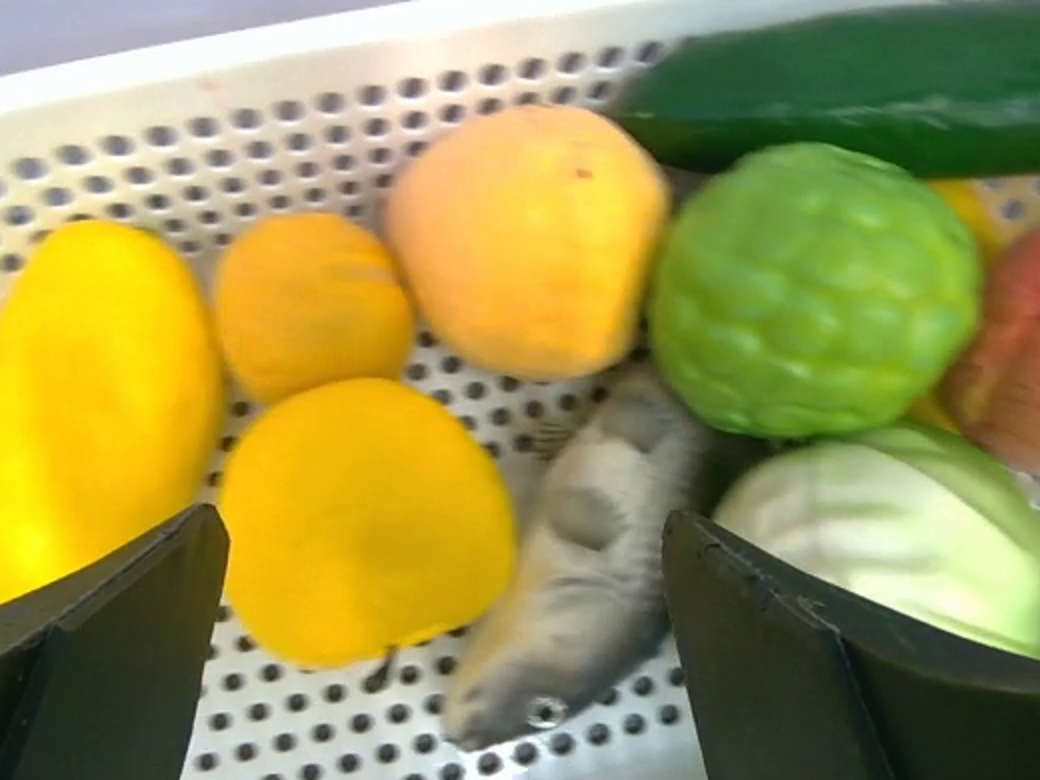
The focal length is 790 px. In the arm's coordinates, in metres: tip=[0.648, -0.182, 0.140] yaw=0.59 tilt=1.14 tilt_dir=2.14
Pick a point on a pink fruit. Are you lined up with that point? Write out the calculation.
Pink fruit: pixel (1021, 391)
Going straight down, the gripper lands at: (440, 554)
Gap right in the picture ≈ 0.135 m
Gap up in the picture ≈ 0.036 m
Picture right, in the arm's axes = (cos(yaw), sin(yaw)) = (cos(0.59), sin(0.59)) = (0.831, 0.556)
Picture up, in the arm's axes = (-sin(yaw), cos(yaw)) = (-0.556, 0.831)
Move = gap right × picture right + gap up × picture up = 0.135 × (0.831, 0.556) + 0.036 × (-0.556, 0.831) = (0.092, 0.105) m
New position = tip + move = (0.648, -0.182) + (0.092, 0.105) = (0.740, -0.077) m
Distance to move = √(0.092² + 0.105²) = 0.140 m
Lined up (within 0.02 m)? 0.140 ≥ 0.02, so no
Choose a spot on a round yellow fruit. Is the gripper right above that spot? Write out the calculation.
Round yellow fruit: pixel (365, 509)
Going straight down, the gripper lands at: (440, 554)
Gap right in the picture ≈ -0.017 m
Gap up in the picture ≈ 0.010 m
Picture right, in the arm's axes = (cos(yaw), sin(yaw)) = (cos(0.59), sin(0.59)) = (0.831, 0.556)
Picture up, in the arm's axes = (-sin(yaw), cos(yaw)) = (-0.556, 0.831)
Move = gap right × picture right + gap up × picture up = -0.017 × (0.831, 0.556) + 0.010 × (-0.556, 0.831) = (-0.020, -0.001) m
New position = tip + move = (0.648, -0.182) + (-0.020, -0.001) = (0.628, -0.183) m
Distance to move = √((-0.020)² + (-0.001)²) = 0.02002 m
Lined up (within 0.02 m)? 0.02002 ≥ 0.02, so no
